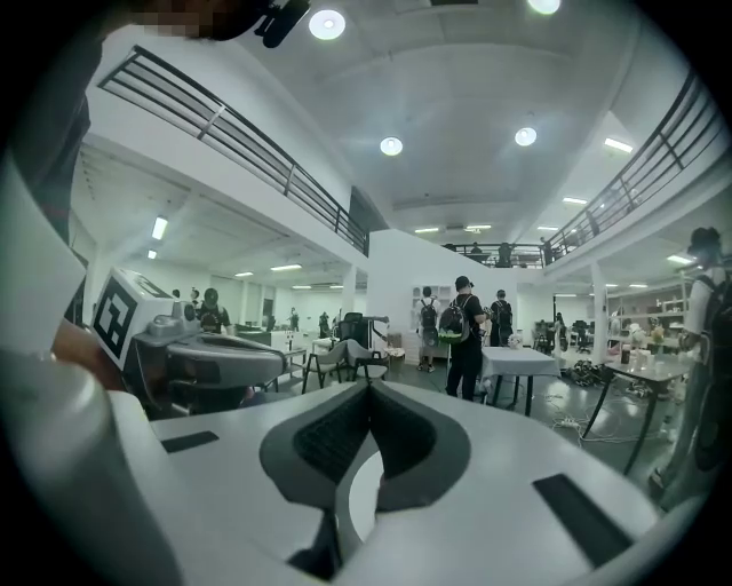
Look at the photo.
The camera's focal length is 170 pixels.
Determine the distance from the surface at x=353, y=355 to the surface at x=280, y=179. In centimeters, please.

309.8

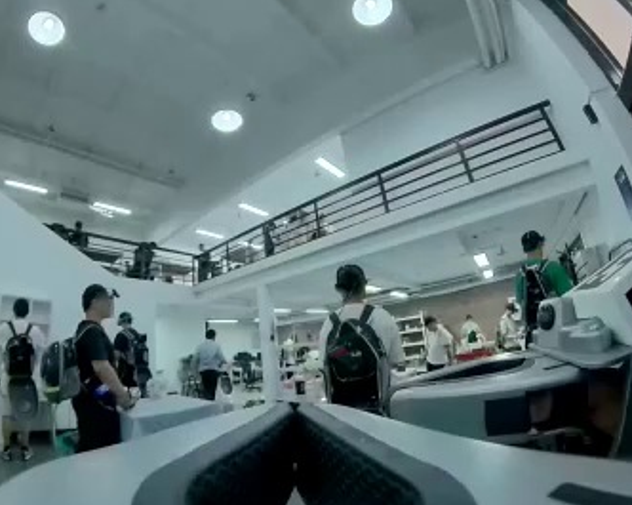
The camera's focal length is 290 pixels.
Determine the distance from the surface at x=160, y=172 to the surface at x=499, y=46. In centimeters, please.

794.7

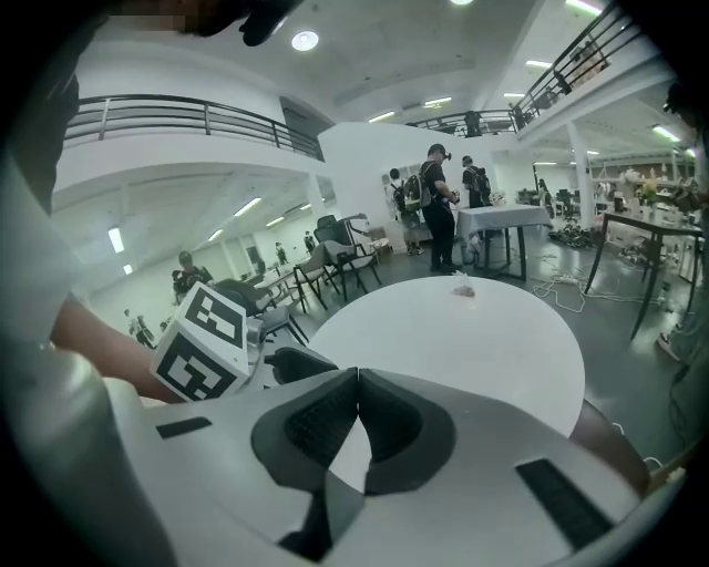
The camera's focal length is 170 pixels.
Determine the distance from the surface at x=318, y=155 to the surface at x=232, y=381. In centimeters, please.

544.9

